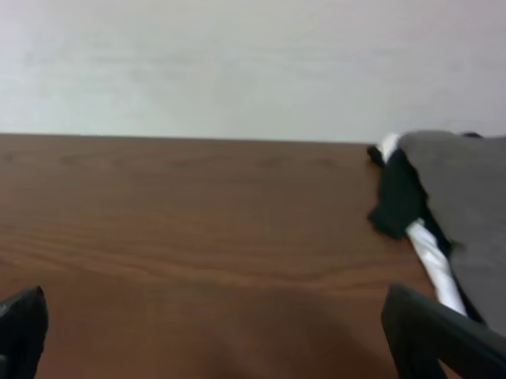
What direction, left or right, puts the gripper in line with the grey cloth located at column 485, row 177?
The grey cloth located at column 485, row 177? right.

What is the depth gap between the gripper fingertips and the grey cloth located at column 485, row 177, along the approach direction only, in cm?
Approx. 28.1cm.

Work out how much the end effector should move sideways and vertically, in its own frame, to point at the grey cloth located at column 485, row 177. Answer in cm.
The gripper should go 30.5cm right and 7.6cm down.

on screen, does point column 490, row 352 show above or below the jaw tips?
In the photo, point column 490, row 352 is below the jaw tips.

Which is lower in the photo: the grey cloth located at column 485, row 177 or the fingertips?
In the photo, the fingertips appear lower than the grey cloth located at column 485, row 177.

